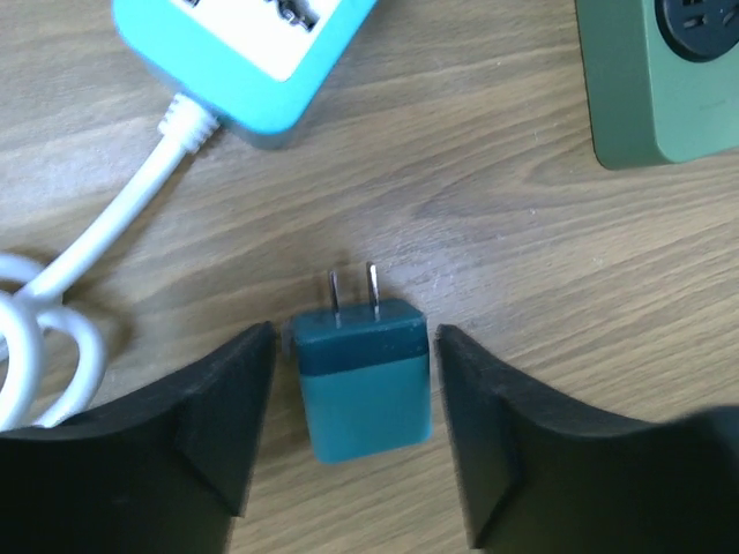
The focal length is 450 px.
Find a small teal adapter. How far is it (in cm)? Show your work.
Location: (363, 352)
Edge pixels: (299, 372), (428, 350)
Span in pixels = √((428 - 299)² + (372 - 350)²) = 131 px
Physical span ≈ 4.0 cm
Depth = focal length × physical span / span in pixels = 450 × 4.0 / 131 = 13.7 cm
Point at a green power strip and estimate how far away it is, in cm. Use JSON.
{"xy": [663, 109], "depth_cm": 14.1}
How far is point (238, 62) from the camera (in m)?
0.109
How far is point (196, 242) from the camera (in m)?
0.143
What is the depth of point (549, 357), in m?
0.182
